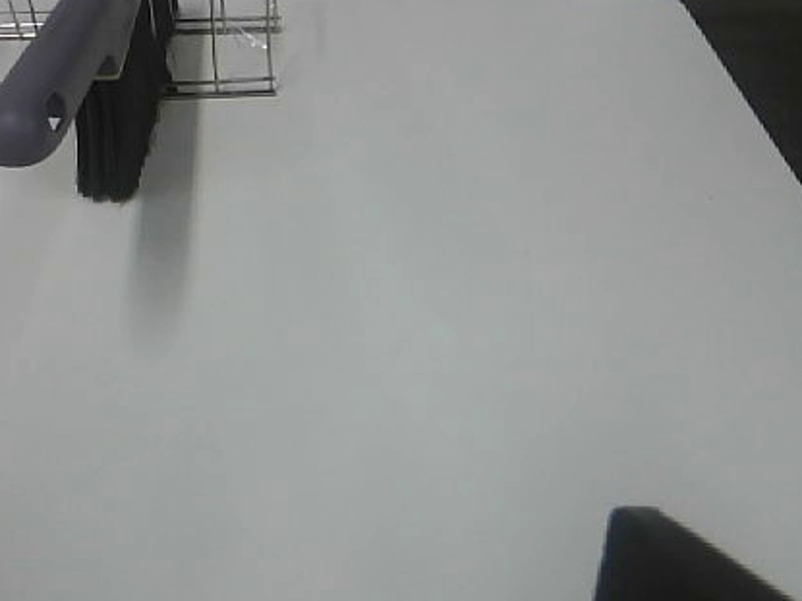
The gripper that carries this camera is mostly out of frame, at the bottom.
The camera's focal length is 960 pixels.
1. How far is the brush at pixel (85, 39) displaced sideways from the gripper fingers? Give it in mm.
84 mm to the left
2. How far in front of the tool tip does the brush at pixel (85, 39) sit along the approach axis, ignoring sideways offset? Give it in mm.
357 mm
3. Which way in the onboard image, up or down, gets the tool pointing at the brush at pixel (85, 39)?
up
